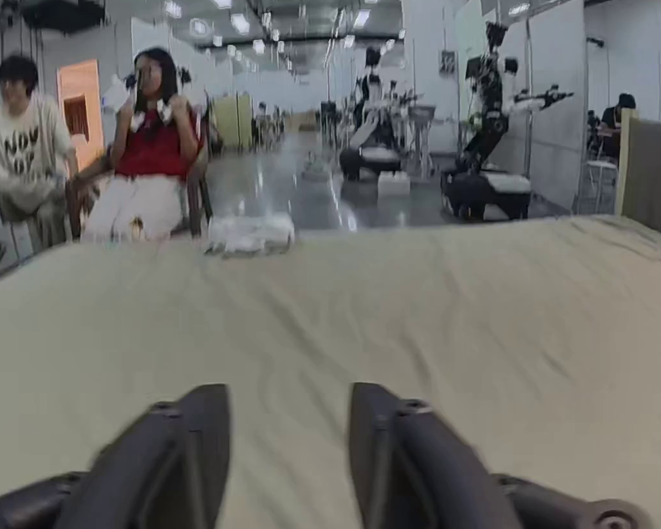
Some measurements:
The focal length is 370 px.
* **the point at [380, 195] camera range:** 3.54 m
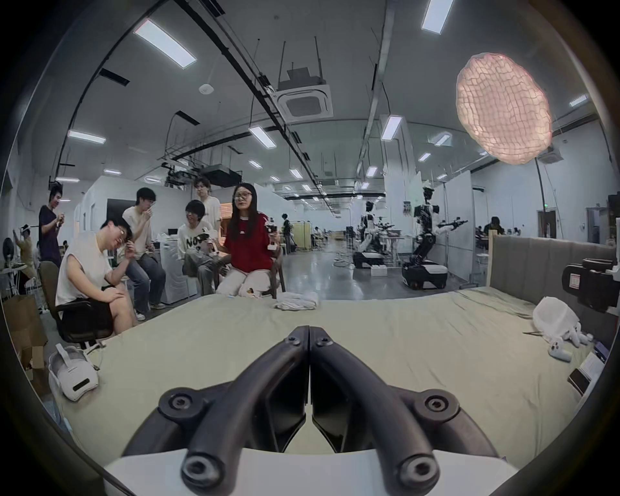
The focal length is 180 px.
* **the point at [368, 141] camera range:** 6.03 m
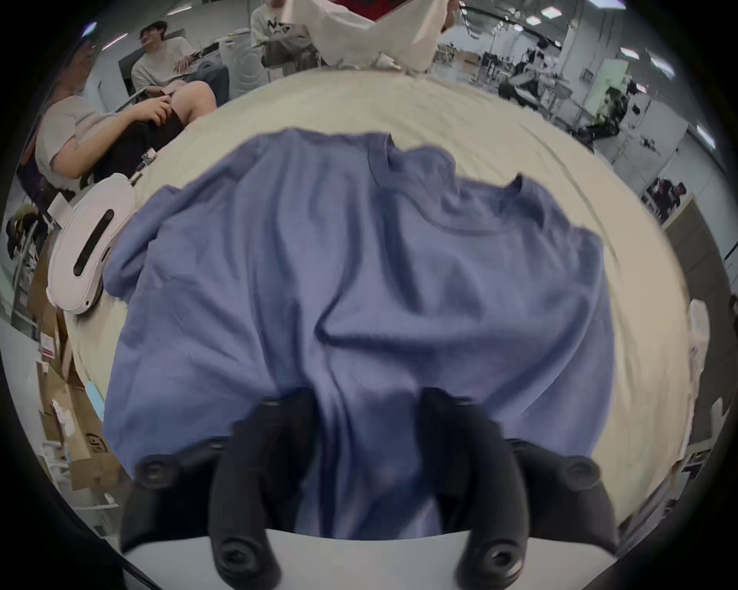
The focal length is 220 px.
* **the point at [550, 255] camera range:** 0.17 m
